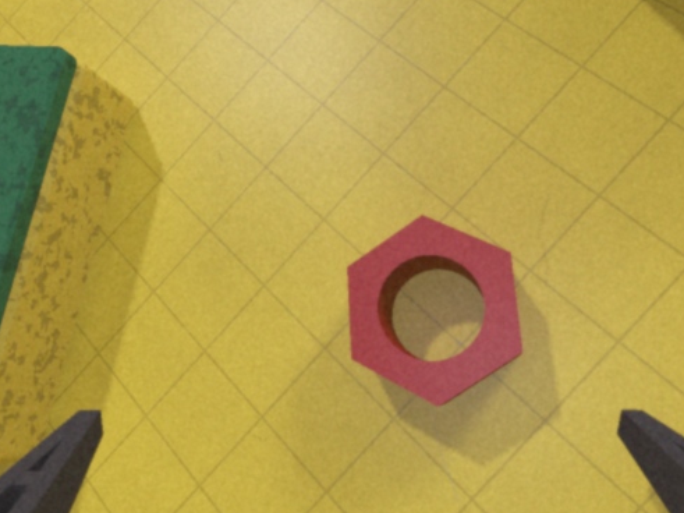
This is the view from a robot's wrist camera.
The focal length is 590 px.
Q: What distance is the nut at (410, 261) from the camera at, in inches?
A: Close to 4.8 in.
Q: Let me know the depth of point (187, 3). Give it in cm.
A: It's 16.7 cm away.
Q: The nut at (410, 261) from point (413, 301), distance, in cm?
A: I'd say 1.6 cm.
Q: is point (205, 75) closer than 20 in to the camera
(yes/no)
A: Yes
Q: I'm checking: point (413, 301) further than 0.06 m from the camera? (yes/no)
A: Yes
